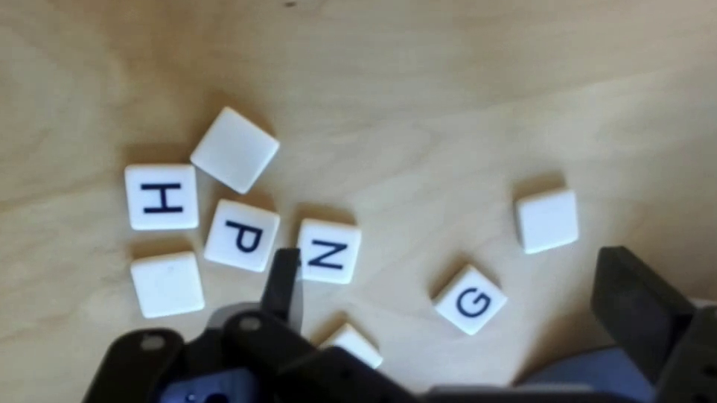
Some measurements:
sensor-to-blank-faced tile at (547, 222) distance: 0.176 m
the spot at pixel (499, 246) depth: 0.181 m
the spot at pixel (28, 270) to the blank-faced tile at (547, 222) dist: 0.159 m
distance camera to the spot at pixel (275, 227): 0.164 m
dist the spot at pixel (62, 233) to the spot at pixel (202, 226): 0.040 m
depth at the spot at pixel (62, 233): 0.158 m
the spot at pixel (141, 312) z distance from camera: 0.169 m
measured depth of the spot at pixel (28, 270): 0.160 m
